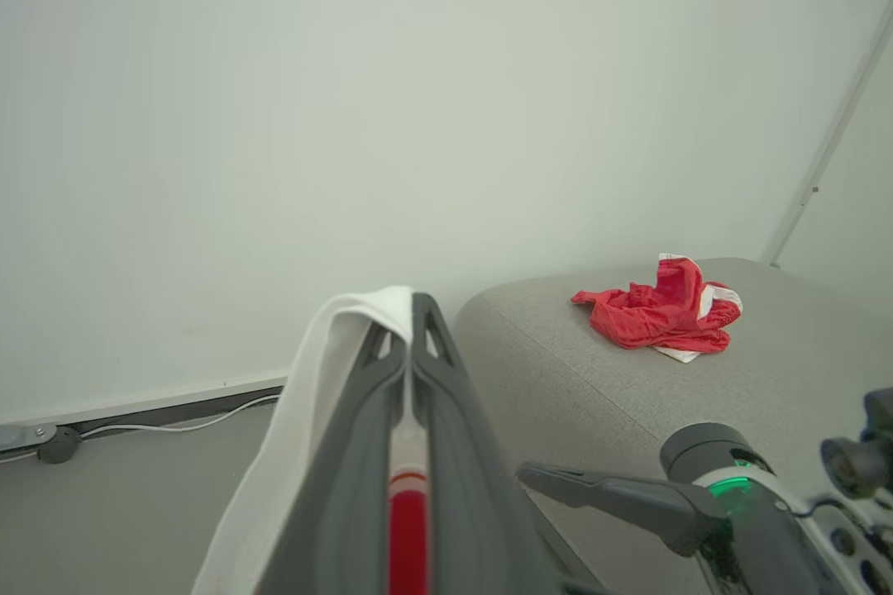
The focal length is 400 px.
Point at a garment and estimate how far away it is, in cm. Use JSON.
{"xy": [670, 316], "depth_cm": 50.8}
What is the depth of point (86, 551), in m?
0.497
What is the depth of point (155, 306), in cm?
60.2
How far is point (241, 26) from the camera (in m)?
0.477
